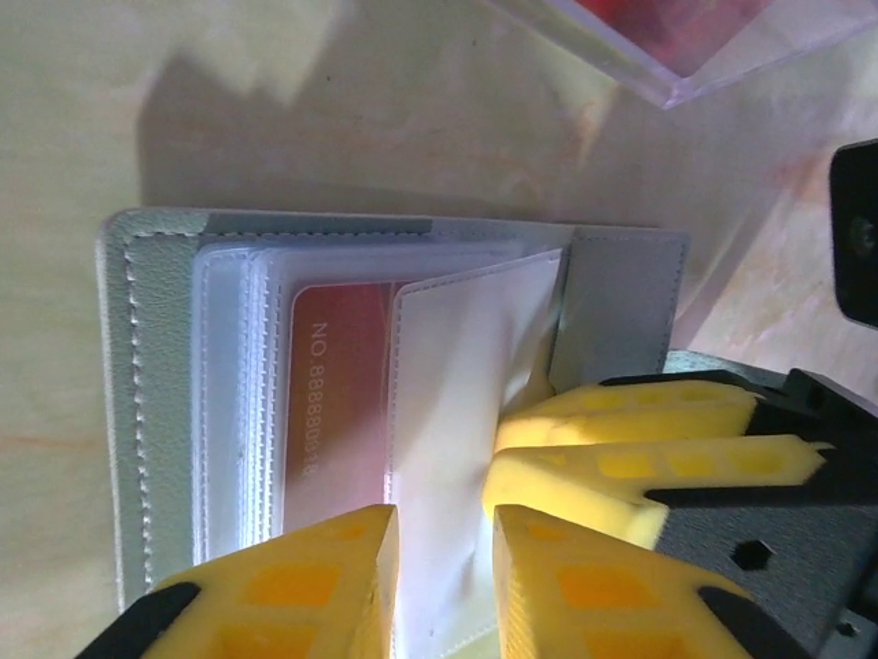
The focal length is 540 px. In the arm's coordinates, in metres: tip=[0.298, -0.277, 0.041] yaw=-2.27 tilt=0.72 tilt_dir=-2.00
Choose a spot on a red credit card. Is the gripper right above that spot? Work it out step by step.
Red credit card: pixel (343, 398)
Where the gripper would land: (396, 460)
Gap right in the picture ≈ -0.011 m
Gap up in the picture ≈ 0.018 m
Picture right, in the arm's axes = (cos(yaw), sin(yaw)) = (cos(-2.27), sin(-2.27)) = (-0.644, -0.765)
Picture up, in the arm's axes = (-sin(yaw), cos(yaw)) = (0.765, -0.644)
Move = gap right × picture right + gap up × picture up = -0.011 × (-0.644, -0.765) + 0.018 × (0.765, -0.644) = (0.021, -0.003) m
Goal = tip + move = (0.298, -0.277) + (0.021, -0.003) = (0.319, -0.280) m
Length of the move = √(0.021² + (-0.003)²) = 0.021 m
Lined up (within 0.02 m)? 0.021 ≥ 0.02, so no
